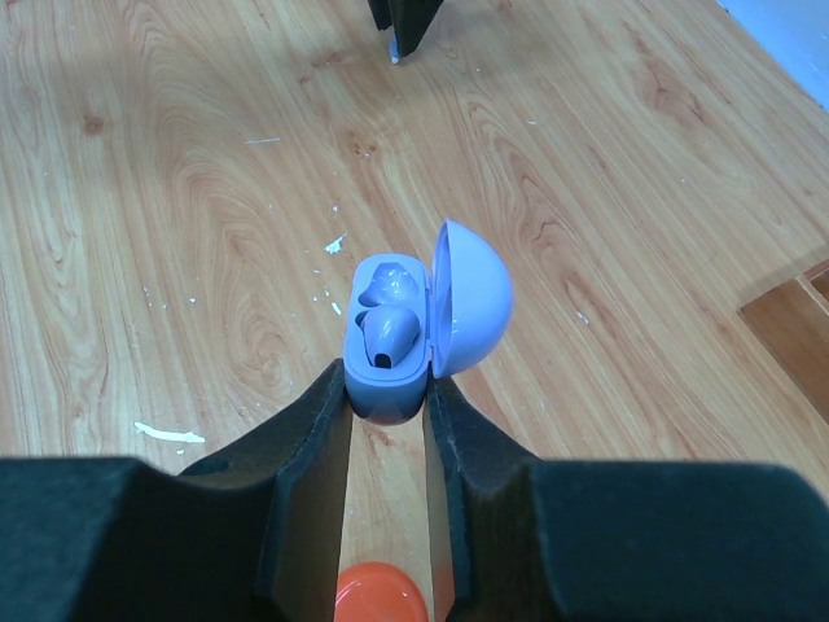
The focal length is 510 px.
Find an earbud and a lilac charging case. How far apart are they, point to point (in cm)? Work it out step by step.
Earbud: pixel (390, 327), depth ≈ 12.0 cm
Lilac charging case: pixel (461, 305), depth ≈ 11.1 cm
Gap in the image plane ≈ 1.7 cm
Depth gap = 12.0 − 11.1 = 0.9 cm
Total distance = √(gap in the image plane² + depth gap²) = √(1.7² + 0.9²) = 1.9 cm
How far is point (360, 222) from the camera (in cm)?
31.8
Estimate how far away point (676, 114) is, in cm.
42.2
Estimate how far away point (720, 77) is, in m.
0.458
